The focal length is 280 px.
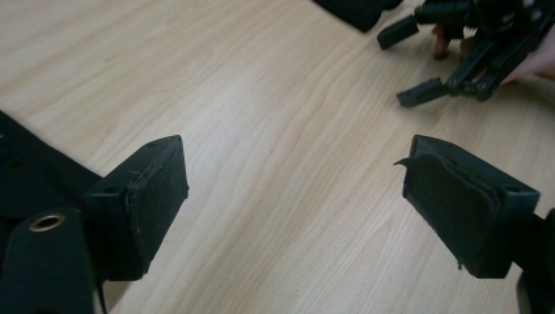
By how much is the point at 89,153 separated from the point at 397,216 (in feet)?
0.840

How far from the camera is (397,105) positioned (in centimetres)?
29.4

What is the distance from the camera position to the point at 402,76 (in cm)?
31.6

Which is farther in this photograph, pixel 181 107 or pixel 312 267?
pixel 181 107

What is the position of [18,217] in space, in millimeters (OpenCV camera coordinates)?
(-173, 41, 189)

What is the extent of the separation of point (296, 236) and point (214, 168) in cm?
8.6

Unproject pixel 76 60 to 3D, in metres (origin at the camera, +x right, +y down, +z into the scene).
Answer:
(-0.192, -0.092, 0.270)

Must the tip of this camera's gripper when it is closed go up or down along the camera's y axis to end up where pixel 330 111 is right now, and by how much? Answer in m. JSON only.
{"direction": "up", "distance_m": 0.051}

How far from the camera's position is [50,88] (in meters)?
0.252

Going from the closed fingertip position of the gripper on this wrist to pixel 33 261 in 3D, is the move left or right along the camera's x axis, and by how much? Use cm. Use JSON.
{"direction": "left", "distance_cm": 5.7}

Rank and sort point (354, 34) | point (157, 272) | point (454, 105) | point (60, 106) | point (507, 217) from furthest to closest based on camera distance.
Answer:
point (354, 34), point (454, 105), point (60, 106), point (157, 272), point (507, 217)

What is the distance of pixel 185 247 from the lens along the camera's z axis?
0.668ft

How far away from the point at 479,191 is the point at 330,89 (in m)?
0.240

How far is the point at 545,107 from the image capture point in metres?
0.312

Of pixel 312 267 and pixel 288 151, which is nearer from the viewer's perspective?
pixel 312 267

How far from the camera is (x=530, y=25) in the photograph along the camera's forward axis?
228 mm

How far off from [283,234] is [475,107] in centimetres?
25.2

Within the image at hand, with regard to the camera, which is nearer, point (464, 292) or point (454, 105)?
point (464, 292)

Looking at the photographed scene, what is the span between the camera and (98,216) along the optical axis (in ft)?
0.216

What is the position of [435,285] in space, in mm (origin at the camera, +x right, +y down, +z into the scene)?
(119, 97, 210)

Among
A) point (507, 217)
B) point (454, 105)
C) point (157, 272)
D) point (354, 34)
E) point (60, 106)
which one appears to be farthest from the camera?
point (354, 34)

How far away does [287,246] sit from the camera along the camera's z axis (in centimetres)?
21.2

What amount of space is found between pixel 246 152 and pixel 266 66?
10.7 centimetres

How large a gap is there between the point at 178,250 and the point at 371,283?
0.142 metres

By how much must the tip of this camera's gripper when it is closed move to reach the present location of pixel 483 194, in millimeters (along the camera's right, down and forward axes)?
(38, 2, -46)

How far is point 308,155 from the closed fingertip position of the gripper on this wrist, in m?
0.140

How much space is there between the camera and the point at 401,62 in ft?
1.073
